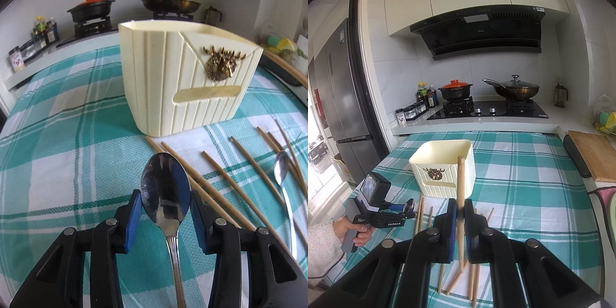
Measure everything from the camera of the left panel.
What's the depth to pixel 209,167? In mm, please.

159 millimeters

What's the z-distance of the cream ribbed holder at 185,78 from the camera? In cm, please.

11.8 centimeters

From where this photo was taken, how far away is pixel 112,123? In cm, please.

19.5 centimeters

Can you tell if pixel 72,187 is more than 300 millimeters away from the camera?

No

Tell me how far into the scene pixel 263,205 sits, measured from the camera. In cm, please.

12.9 centimeters

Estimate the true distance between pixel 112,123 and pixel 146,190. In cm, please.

12.4 centimeters

